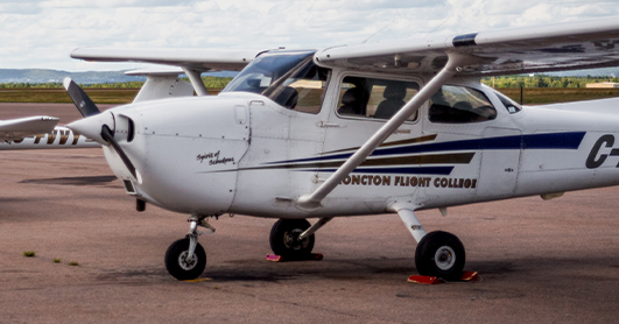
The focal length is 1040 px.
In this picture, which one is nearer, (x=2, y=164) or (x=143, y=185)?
(x=143, y=185)

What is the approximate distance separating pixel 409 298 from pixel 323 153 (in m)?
1.71

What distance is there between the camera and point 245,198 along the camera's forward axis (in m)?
9.76

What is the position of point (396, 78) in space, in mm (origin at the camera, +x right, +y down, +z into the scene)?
(876, -845, 10580)

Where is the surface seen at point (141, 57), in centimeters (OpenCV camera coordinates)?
(-211, -131, 1285)

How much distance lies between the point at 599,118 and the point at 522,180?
1282 mm

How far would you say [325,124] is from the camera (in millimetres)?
10149

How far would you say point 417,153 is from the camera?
10.6 meters

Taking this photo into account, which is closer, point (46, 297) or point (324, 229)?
point (46, 297)

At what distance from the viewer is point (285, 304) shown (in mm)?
8807

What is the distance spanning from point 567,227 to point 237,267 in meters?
5.68

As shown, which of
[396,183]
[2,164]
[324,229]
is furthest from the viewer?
[2,164]

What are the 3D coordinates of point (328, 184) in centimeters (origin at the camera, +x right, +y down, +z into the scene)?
(17, 21, 992)

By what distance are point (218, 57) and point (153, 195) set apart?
10.7 ft

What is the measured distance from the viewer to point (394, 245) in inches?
499

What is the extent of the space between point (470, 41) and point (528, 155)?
2.44 metres

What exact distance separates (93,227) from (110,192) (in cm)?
501

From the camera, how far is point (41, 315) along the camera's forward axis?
26.6 ft

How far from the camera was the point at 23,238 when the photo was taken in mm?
12742

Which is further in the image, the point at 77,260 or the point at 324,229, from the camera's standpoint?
the point at 324,229

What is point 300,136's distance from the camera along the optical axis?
32.8ft

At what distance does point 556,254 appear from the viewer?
12.1 metres

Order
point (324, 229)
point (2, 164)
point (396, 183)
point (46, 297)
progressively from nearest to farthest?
point (46, 297)
point (396, 183)
point (324, 229)
point (2, 164)
